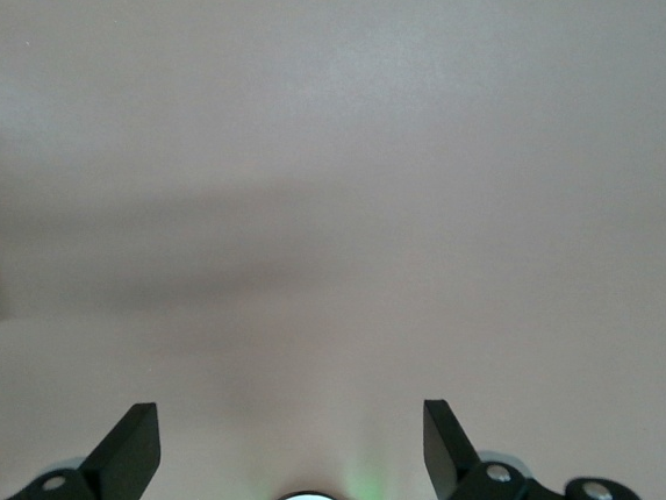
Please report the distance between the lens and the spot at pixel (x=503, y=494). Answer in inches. 3.8 inches
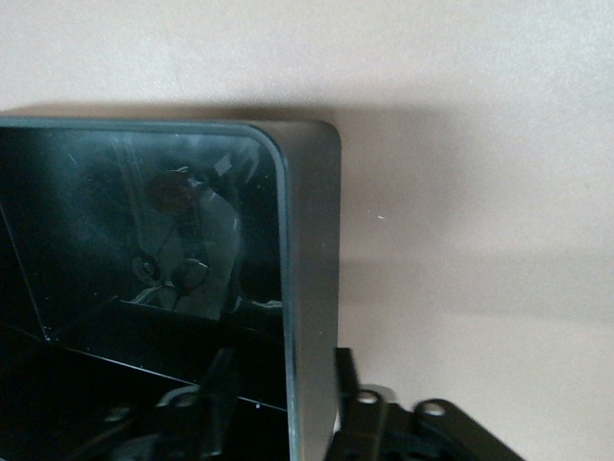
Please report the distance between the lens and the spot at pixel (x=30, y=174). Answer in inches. 11.2 inches
